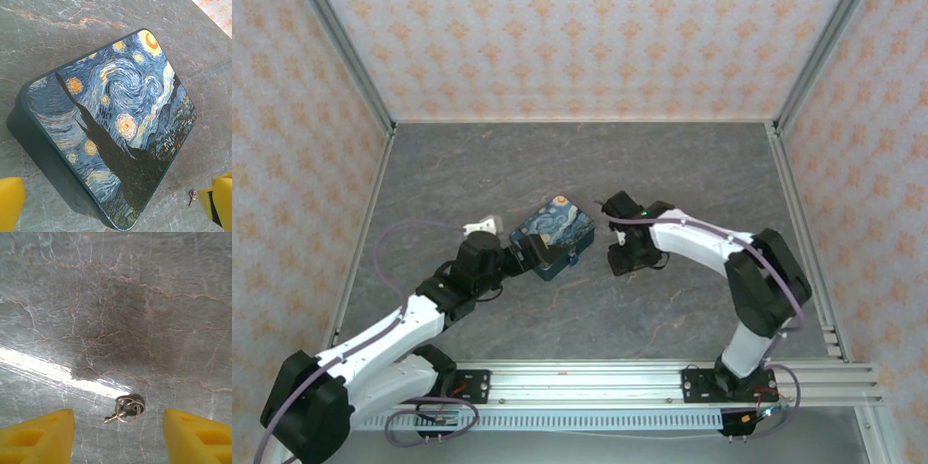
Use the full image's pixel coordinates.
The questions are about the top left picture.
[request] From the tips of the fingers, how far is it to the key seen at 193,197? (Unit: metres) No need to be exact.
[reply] 0.27 meters
